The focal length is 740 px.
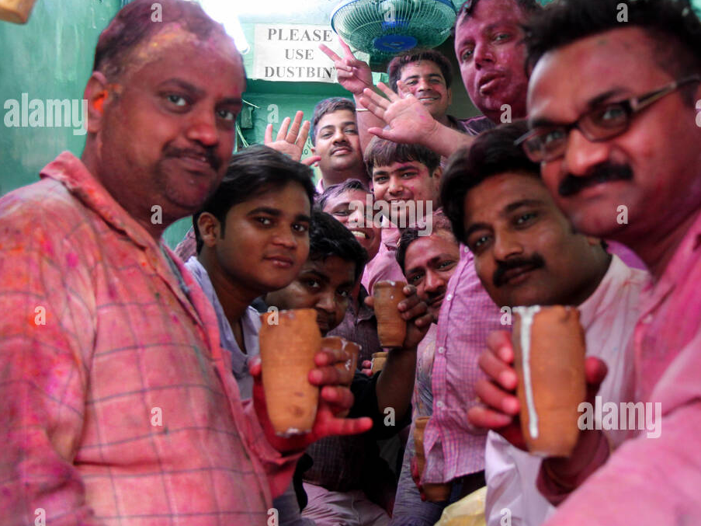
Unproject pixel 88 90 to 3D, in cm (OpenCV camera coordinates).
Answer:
(-58, -38, 167)

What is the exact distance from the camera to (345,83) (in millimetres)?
3833

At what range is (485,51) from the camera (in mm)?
3353

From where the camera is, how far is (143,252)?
1.57 meters

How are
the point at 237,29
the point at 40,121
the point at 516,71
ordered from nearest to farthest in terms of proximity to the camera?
the point at 40,121
the point at 516,71
the point at 237,29

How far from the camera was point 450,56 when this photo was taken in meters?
6.15

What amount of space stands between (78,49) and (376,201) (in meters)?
1.61

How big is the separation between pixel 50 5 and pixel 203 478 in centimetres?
174

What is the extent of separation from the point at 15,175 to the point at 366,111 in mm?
2628

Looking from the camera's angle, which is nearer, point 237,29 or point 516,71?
point 516,71

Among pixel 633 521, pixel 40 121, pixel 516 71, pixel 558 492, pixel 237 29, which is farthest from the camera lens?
pixel 237 29

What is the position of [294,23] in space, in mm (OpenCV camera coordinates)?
(-430, -1849, 5707)

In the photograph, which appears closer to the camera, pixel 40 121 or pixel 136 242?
pixel 136 242

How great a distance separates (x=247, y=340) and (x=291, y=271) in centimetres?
34

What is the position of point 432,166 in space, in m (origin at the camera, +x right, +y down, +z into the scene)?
(0.42, -0.49, 3.75)

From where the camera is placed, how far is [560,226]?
1.90 meters

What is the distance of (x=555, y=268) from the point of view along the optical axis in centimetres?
188

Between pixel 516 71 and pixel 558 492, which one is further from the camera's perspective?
pixel 516 71

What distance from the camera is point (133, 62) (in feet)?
5.32

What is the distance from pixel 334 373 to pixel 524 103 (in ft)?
6.99

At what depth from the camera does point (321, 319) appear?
9.21 feet

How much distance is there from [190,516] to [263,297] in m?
1.65

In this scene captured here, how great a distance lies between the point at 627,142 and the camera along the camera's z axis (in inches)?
50.1
